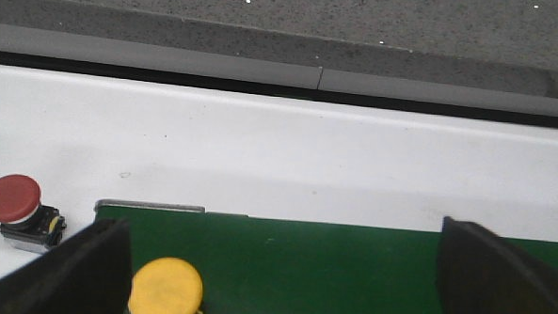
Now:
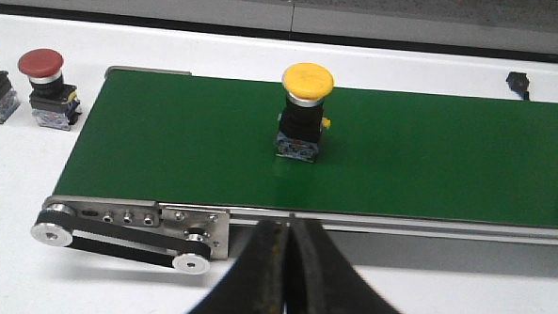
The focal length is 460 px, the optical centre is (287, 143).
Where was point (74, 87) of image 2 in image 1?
[56, 211]
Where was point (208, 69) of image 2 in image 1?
[220, 146]
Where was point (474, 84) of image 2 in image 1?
[531, 171]
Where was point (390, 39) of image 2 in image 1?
[435, 105]
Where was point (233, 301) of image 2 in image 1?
on the gripper
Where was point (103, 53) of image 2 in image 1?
[91, 126]
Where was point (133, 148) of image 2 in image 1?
out of view
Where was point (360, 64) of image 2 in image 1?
[399, 140]
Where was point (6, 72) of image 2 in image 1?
out of view
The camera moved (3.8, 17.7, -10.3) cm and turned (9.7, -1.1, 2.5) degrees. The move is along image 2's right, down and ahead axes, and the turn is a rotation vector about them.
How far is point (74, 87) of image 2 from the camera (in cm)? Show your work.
In image 1: (56, 211)
Lens distortion: small
Corrected for the turn = (56, 211) rotated by (-9.7, 1.1, -2.5) degrees = (62, 303)
Shift in y = 303 - 87 = 216 px
Pixels from centre = 303 - 143 = 160 px
Depth = (focal length × move down - pixels from centre × move ahead) / shift = (460 × 17.7 - 160 × (-10.3)) / 216 = (8142 - (-1648)) / 216 = 9790 / 216 = 45.3 cm
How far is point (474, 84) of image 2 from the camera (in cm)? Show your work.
In image 1: (531, 171)
Lens distortion: small
Corrected for the turn = (531, 171) rotated by (-9.7, 1.1, -2.5) degrees = (551, 240)
Shift in y = 240 - 84 = 156 px
Pixels from centre = 240 - 143 = 97 px
Depth = (focal length × move down - pixels from centre × move ahead) / shift = (460 × 17.7 - 97 × (-10.3)) / 156 = (8142 - (-999.1)) / 156 = 9141.1 / 156 = 58.6 cm
